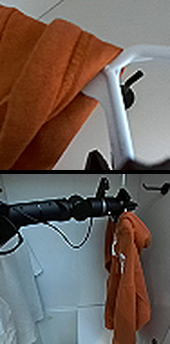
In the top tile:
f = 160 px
distance camera the spot at pixel column 161, row 96
Measure in centimetres. Return JSON.
Answer:
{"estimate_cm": 28.5}
i need the depth for the spot at pixel column 136, row 140
Measure in centimetres. Return JSON.
Answer:
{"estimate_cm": 26.8}
Please tell me the depth of the spot at pixel column 134, row 122 as seen from the camera. Measure in centimetres. Return JSON.
Answer:
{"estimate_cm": 27.6}
Quick one: depth of the spot at pixel column 163, row 147, in centimetres? Return JSON.
Answer:
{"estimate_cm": 26.5}
What is the direct line distance between the spot at pixel column 134, row 122 and the spot at pixel column 136, row 140, in centimetres? Return JSON.
Answer:
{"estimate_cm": 2.9}
Calculate the distance from the spot at pixel column 161, row 96 to the spot at pixel column 149, row 112. Measure in centimetres. Return JSON.
Answer:
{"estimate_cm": 3.6}
Depth reading at the spot at pixel column 167, row 147, in centimetres? Return JSON.
Answer:
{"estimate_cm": 26.5}
